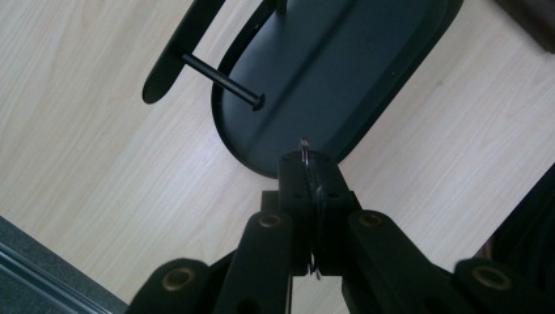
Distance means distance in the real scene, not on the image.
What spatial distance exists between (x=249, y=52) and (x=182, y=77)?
75mm

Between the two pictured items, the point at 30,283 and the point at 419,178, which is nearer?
the point at 419,178

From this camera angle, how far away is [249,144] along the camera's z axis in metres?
0.30

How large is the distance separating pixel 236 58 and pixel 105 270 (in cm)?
28.1

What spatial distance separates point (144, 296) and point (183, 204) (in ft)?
0.90

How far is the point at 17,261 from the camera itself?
1.04 m

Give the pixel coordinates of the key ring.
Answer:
[305,151]

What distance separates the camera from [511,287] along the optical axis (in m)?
0.05

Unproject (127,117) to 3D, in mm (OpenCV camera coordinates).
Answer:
(-161, -43, 304)

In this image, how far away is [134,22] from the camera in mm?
293

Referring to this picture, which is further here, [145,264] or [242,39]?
[145,264]

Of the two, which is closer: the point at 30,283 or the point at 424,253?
the point at 424,253

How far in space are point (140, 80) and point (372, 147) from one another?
25.6cm

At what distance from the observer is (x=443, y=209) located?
1.007ft

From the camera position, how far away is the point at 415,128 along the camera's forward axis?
299 mm

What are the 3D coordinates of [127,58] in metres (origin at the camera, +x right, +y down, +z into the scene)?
(-0.158, -0.104, 0.297)

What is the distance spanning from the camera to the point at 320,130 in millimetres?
302

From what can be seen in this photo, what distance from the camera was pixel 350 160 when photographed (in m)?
0.30
